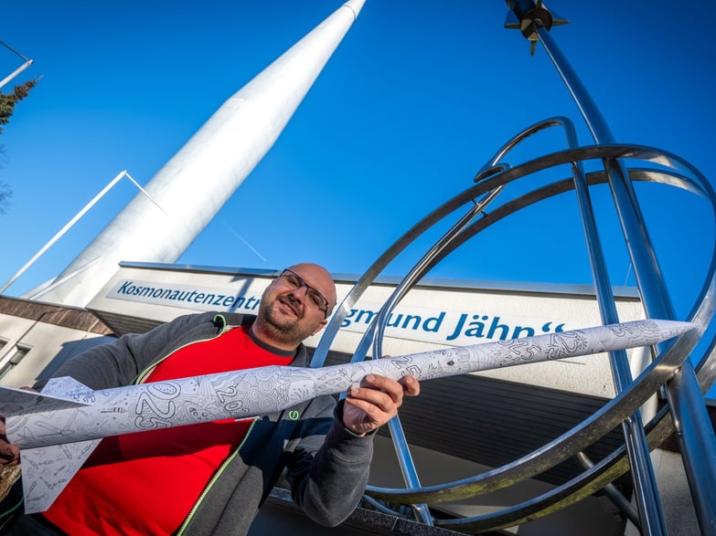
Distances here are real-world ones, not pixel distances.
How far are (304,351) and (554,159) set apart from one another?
2092 mm

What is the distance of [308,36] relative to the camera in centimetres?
2729

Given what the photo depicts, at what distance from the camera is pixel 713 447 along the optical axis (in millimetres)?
1240

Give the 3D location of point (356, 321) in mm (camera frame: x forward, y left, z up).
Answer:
(7715, 27, -942)

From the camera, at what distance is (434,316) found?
283 inches

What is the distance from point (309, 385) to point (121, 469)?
1094 mm

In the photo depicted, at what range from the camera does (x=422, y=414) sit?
7.63 meters

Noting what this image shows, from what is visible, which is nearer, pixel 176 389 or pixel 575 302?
pixel 176 389

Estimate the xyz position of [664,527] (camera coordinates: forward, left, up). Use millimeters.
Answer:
(1343, -941, -798)

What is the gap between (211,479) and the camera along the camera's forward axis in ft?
6.64

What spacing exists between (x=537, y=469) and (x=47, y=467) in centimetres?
196

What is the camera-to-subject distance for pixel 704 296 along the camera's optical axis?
171cm

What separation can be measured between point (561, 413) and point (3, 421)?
6283 millimetres

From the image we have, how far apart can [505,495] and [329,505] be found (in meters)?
7.27

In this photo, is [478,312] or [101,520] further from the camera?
[478,312]

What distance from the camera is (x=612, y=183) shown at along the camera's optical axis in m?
2.51

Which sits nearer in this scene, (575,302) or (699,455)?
(699,455)

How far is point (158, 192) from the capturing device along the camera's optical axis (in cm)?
2011

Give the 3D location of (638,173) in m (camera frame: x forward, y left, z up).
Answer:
(2.83, -1.84, 0.62)

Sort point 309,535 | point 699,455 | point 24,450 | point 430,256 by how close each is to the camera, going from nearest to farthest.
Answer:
point 699,455, point 24,450, point 309,535, point 430,256

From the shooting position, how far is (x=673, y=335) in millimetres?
1520

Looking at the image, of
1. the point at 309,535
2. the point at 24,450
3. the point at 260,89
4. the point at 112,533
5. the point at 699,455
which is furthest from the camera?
the point at 260,89

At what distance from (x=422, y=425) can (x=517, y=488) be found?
6.72 ft
